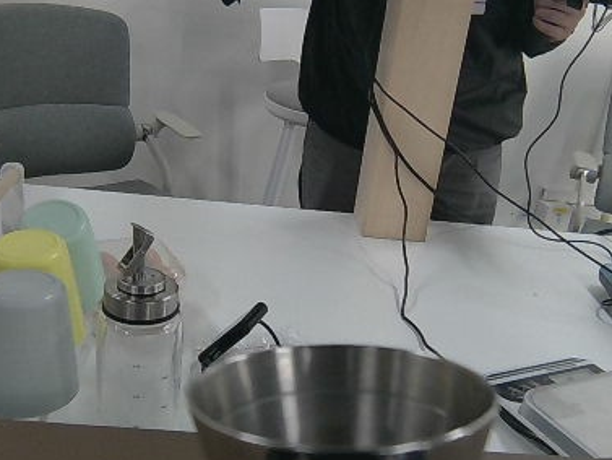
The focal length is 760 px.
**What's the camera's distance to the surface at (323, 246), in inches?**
40.8 in

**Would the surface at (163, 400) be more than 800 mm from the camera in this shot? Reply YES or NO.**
NO

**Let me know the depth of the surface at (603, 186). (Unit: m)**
2.258 m

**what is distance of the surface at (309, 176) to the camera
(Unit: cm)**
143.6 cm

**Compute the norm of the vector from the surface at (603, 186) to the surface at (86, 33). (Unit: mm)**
1518 mm

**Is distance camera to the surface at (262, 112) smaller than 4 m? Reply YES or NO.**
YES

